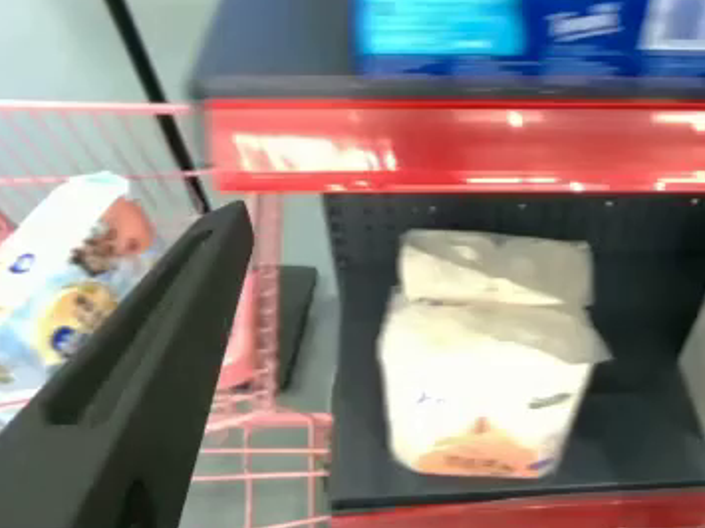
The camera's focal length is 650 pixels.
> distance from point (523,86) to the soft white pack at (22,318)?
46 centimeters
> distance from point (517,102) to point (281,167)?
10 centimeters
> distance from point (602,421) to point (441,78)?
46 centimeters
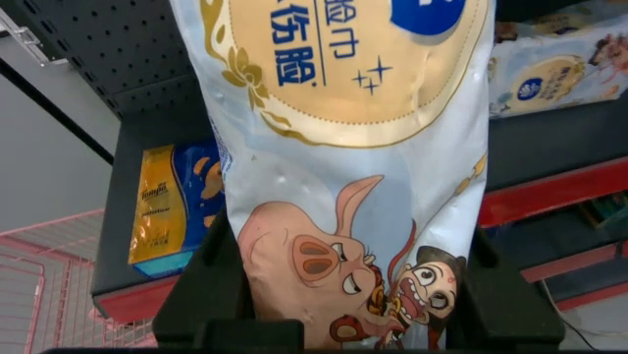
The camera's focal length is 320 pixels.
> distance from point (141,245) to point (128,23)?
31 centimeters
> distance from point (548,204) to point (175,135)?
50 centimeters
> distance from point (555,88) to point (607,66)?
5 centimeters
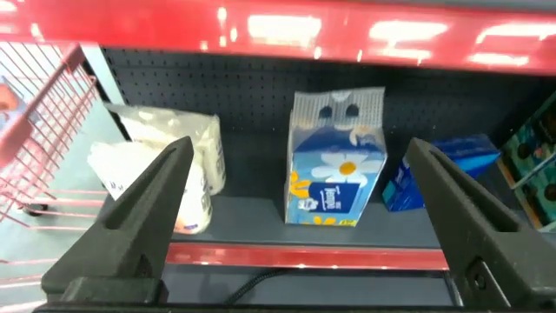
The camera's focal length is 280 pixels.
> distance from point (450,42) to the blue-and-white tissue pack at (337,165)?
23 centimeters
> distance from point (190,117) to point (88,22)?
29 centimeters
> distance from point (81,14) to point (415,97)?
61 centimeters
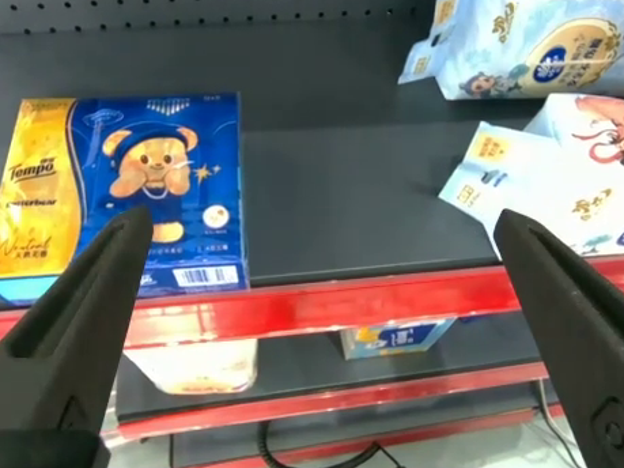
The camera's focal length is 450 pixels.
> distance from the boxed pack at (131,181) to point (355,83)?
24 centimeters
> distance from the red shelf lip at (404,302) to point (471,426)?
89 centimeters
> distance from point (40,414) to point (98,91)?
41 centimeters
